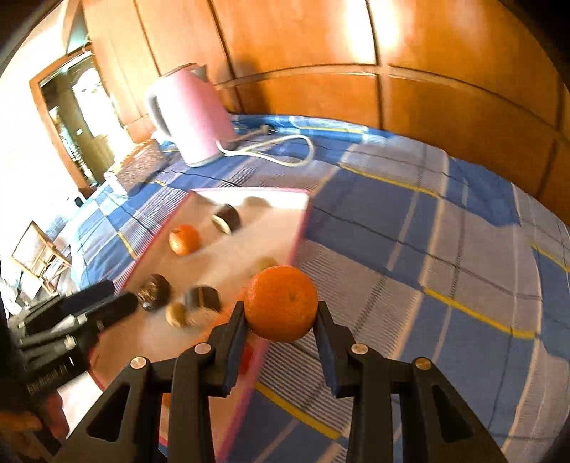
**Question:** Rejecting the object shown higher in the frame, which of the orange located at (281,299) or the pink kettle would be chosen?
**Answer:** the orange

**Question:** When passing the pink kettle over to the orange located at (281,299), does the object travel leftward in the photo?
**Answer:** no

**Question:** With the origin at the pink kettle and x increasing to the left in the image, is the orange located at (281,299)'s x coordinate positive or negative?
**Answer:** negative

**Question:** Suppose someone insists the orange located at (281,299) is not closer to the camera than the pink kettle. Are they wrong or right?
**Answer:** wrong

